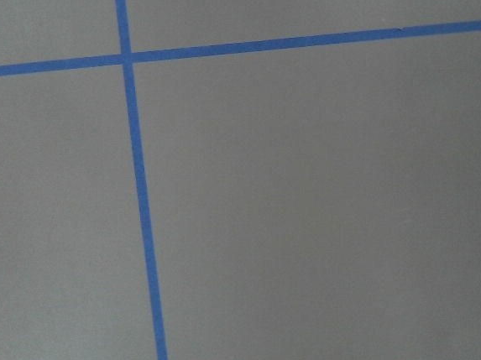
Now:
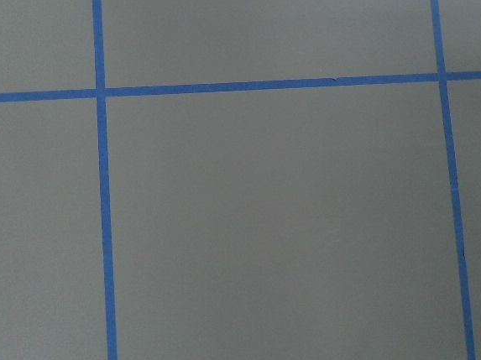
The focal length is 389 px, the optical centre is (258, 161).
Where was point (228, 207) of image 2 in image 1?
[279, 185]
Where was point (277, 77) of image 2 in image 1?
[330, 30]
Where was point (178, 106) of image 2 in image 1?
[216, 70]
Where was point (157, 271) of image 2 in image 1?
[203, 258]
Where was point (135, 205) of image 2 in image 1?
[174, 185]
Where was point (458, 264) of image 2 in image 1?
out of view
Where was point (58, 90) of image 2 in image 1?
[78, 57]
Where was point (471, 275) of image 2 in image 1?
out of view
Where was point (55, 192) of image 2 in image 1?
[85, 175]
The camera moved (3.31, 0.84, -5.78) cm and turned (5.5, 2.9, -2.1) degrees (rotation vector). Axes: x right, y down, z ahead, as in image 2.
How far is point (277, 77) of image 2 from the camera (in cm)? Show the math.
In image 1: (330, 30)
Lens distortion: small
Corrected for the turn = (330, 30) rotated by (-5.5, -2.9, 2.1) degrees = (312, 74)
Parallax in x = 312 - 277 = 35 px
Pixels from centre = 312 - 258 = 54 px
Depth = (focal length * move right - pixels from centre * move ahead) / parallax = (389 * 3.31 - 54 * (-5.78)) / 35 = (1287.59 - (-312.12)) / 35 = 1599.71 / 35 = 45.7 cm
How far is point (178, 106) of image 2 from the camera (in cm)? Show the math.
In image 1: (216, 70)
Lens distortion: small
Corrected for the turn = (216, 70) rotated by (-5.5, -2.9, 2.1) degrees = (200, 106)
Parallax in x = 200 - 178 = 22 px
Pixels from centre = 200 - 258 = -58 px
Depth = (focal length * move right - pixels from centre * move ahead) / parallax = (389 * 3.31 - (-58) * (-5.78)) / 22 = (1287.59 - 335.24) / 22 = 952.35 / 22 = 43.3 cm
